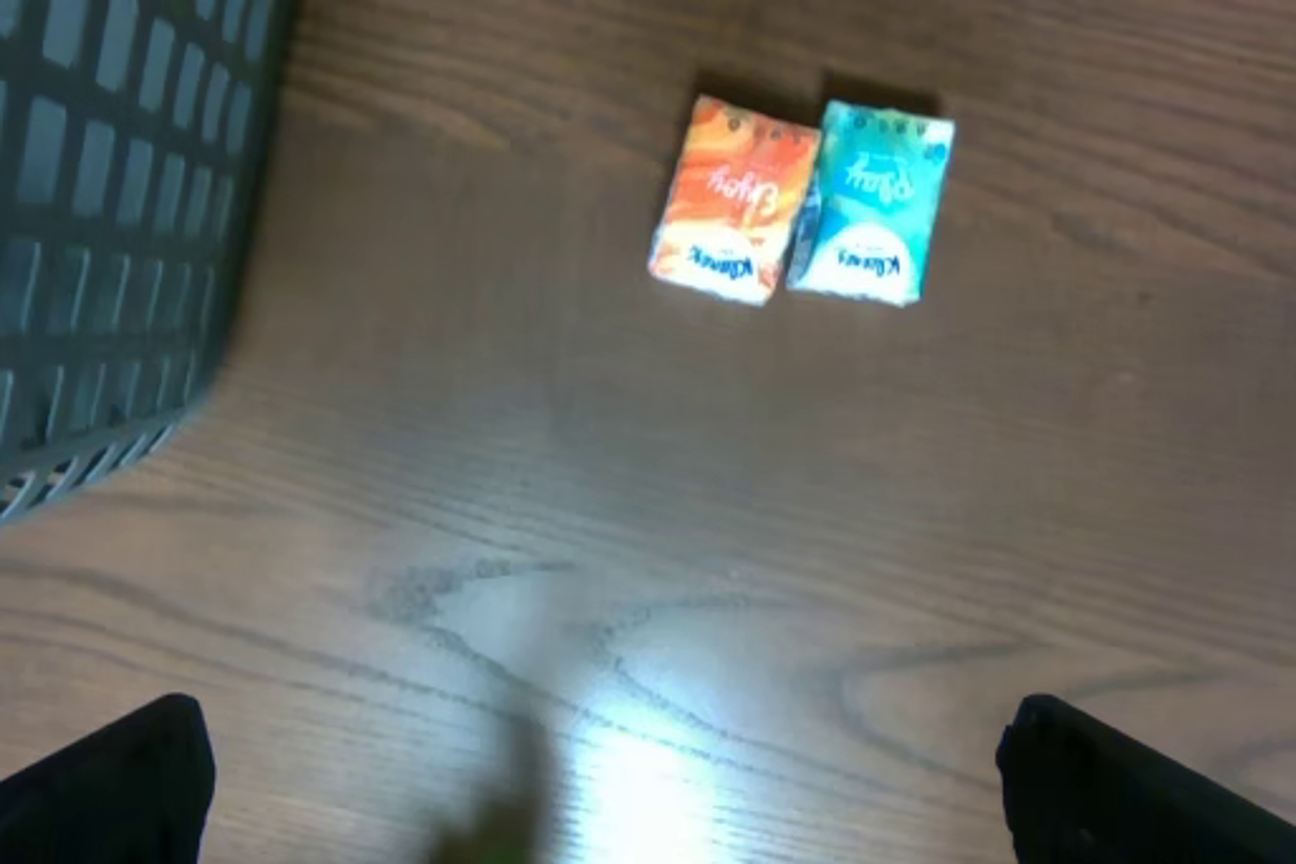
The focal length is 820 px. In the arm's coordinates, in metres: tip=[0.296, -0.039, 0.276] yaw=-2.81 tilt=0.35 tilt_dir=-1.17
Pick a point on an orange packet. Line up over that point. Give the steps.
Orange packet: pixel (746, 165)
Where the gripper would land: (613, 463)
Gap right in the picture ≈ 0.053 m
Gap up in the picture ≈ 0.126 m
Picture right, in the arm's axes = (cos(yaw), sin(yaw)) = (cos(-2.81), sin(-2.81)) = (-0.946, -0.326)
Picture up, in the arm's axes = (-sin(yaw), cos(yaw)) = (0.326, -0.946)
Move = gap right · picture right + gap up · picture up = 0.053 · (-0.946, -0.326) + 0.126 · (0.326, -0.946) = (-0.009, -0.136) m
Goal = tip + move = (0.296, -0.039) + (-0.009, -0.136) = (0.287, -0.175) m
Length of the move = √((-0.009)² + (-0.136)²) = 0.136 m
Lined up to begin with (within 0.02 m)? 0.136 ≥ 0.02, so no
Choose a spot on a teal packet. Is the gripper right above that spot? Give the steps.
Teal packet: pixel (862, 238)
Where the gripper would land: (613, 463)
Gap right in the picture ≈ 0.099 m
Gap up in the picture ≈ 0.096 m
Picture right, in the arm's axes = (cos(yaw), sin(yaw)) = (cos(-2.81), sin(-2.81)) = (-0.946, -0.326)
Picture up, in the arm's axes = (-sin(yaw), cos(yaw)) = (0.326, -0.946)
Move = gap right · picture right + gap up · picture up = 0.099 · (-0.946, -0.326) + 0.096 · (0.326, -0.946) = (-0.062, -0.123) m
Goal = tip + move = (0.296, -0.039) + (-0.062, -0.123) = (0.234, -0.162) m
Length of the move = √((-0.062)² + (-0.123)²) = 0.138 m
Lined up (within 0.02 m)? 0.138 ≥ 0.02, so no
